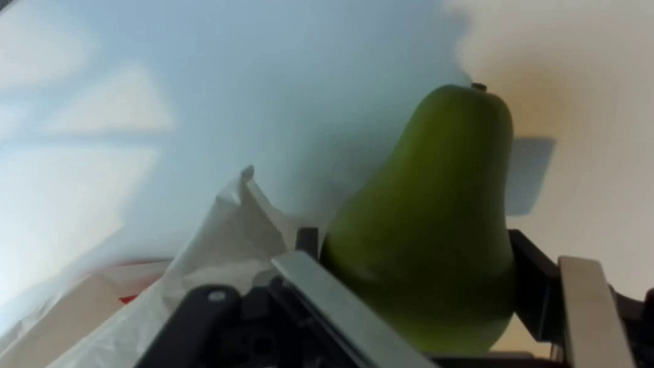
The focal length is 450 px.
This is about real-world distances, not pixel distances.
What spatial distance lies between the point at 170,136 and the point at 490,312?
0.131 metres

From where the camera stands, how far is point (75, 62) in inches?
6.35

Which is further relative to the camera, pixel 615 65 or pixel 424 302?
pixel 615 65

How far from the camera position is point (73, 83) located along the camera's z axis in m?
0.165

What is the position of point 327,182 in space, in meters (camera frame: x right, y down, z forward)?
(0.000, -0.001, 0.192)

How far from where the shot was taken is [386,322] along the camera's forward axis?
0.126 metres

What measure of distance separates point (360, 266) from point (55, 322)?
150mm

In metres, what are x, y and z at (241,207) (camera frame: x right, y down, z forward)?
(-0.034, 0.010, 0.180)

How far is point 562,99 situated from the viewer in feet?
0.570

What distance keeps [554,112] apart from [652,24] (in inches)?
1.63

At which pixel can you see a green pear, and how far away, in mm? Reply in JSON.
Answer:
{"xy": [423, 230], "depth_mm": 128}

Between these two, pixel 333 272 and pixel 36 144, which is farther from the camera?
pixel 36 144

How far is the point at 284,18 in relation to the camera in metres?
0.155

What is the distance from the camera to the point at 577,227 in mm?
207

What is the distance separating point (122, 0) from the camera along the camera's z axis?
0.151m

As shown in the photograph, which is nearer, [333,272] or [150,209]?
[333,272]

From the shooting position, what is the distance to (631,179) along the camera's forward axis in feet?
0.634

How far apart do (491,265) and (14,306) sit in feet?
0.745
